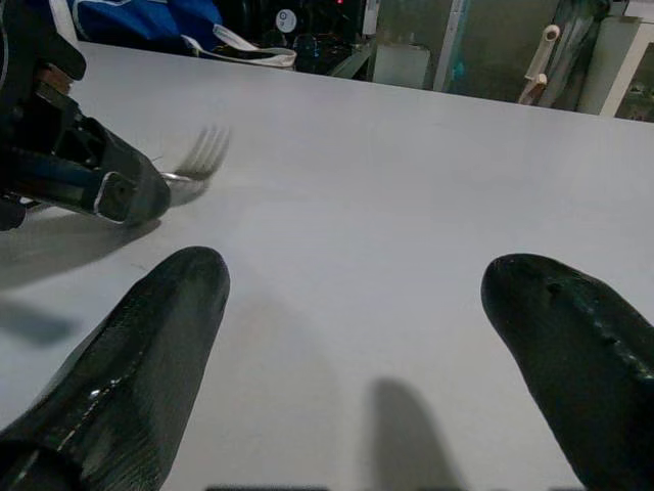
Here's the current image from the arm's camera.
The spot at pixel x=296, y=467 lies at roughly 10.3cm from the camera.
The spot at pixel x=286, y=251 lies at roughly 18.6cm from the camera.
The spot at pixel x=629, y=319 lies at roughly 6.7cm from the camera.
